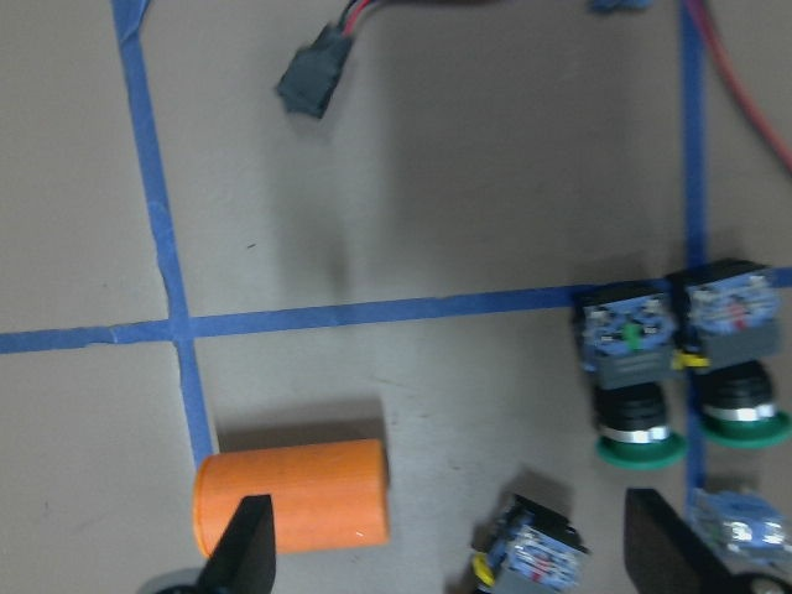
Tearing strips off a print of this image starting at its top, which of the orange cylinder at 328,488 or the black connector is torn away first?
The black connector.
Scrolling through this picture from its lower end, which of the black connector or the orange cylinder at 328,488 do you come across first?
The orange cylinder.
